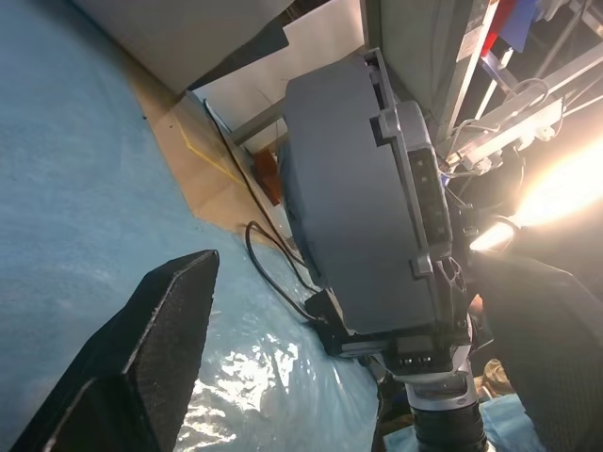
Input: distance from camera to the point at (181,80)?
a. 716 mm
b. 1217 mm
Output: a
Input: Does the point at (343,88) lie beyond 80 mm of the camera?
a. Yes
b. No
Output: a
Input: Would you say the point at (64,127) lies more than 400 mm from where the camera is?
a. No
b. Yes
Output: a
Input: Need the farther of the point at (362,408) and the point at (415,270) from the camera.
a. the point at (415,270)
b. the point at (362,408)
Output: b
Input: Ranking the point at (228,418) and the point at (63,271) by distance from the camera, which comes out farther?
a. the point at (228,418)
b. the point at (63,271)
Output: a
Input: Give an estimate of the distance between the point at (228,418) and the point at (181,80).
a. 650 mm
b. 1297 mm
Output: a
